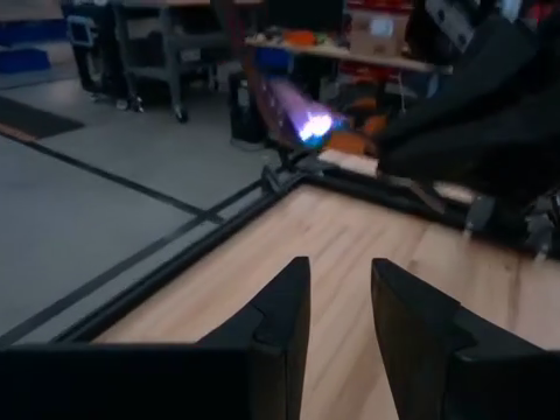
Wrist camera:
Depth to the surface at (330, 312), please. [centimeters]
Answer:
44.7 cm from the camera.
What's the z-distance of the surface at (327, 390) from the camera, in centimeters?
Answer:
It's 36.0 cm away.
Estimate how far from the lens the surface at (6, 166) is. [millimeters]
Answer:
I'd say 2732 mm.
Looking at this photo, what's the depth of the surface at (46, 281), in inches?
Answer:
Estimated at 68.7 in.
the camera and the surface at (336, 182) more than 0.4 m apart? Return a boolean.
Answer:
true
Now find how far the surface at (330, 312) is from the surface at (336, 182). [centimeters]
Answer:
I get 31.2 cm.
